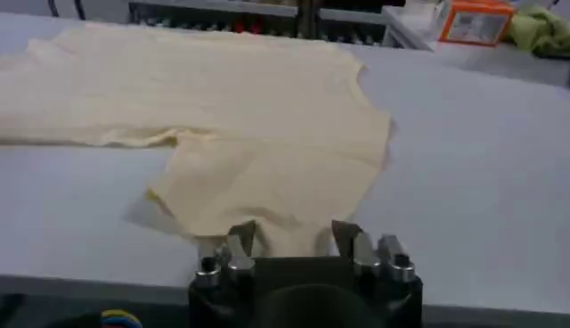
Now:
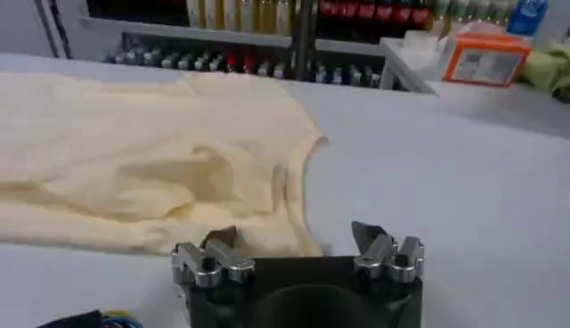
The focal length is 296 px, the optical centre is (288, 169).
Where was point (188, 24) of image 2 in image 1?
out of view
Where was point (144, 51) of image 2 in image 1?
[156, 21]
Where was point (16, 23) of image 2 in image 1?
out of view
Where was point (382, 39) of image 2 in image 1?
[384, 6]
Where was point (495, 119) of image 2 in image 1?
[482, 70]
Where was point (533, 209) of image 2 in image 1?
[504, 124]
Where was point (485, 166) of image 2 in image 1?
[472, 99]
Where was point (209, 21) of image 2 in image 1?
out of view
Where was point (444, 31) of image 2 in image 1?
out of view
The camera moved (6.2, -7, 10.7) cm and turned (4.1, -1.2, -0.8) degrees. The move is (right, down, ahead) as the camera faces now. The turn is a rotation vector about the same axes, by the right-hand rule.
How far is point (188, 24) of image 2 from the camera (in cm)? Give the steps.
Match in image 1: out of view, so can't triangulate
Depth ~ 121.3 cm
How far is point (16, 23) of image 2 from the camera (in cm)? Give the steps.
Match in image 1: out of view, so can't triangulate
Depth ~ 184.5 cm
